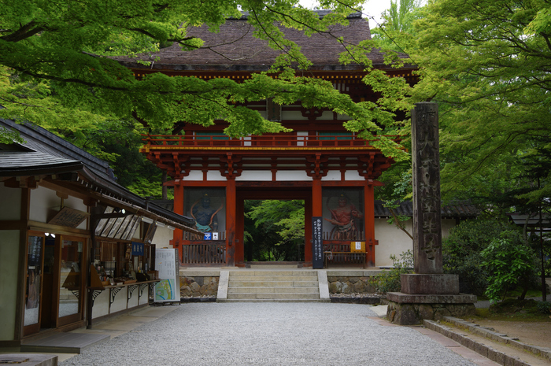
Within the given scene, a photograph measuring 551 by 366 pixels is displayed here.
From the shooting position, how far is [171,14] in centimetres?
527

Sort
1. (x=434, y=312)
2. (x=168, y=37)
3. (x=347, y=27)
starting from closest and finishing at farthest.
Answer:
(x=168, y=37) → (x=434, y=312) → (x=347, y=27)

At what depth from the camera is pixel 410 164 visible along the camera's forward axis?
762 inches

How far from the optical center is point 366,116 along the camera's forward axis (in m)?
6.29

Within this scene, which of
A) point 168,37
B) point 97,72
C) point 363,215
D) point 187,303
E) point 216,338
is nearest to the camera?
point 97,72

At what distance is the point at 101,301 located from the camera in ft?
30.1

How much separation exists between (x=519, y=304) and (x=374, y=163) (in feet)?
27.1

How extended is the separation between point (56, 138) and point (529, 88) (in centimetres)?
1010

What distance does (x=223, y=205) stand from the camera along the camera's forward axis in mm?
16984

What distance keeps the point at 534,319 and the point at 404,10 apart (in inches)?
778

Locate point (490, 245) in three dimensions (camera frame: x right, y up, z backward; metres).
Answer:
(4.51, -1.32, -9.47)

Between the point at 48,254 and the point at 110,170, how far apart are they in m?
5.24

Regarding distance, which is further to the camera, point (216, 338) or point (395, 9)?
point (395, 9)

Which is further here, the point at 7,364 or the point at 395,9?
the point at 395,9

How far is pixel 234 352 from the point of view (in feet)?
20.5

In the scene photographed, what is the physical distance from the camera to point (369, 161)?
657 inches

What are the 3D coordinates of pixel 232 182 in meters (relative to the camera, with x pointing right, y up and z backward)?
(-1.62, 0.03, -17.02)

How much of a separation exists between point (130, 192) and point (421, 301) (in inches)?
240

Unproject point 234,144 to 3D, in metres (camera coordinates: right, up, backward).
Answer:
(-1.56, 1.49, -17.41)

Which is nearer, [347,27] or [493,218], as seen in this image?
[493,218]

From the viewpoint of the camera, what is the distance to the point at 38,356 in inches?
160

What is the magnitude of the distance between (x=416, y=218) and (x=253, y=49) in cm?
1200

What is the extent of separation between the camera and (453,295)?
8.90 metres
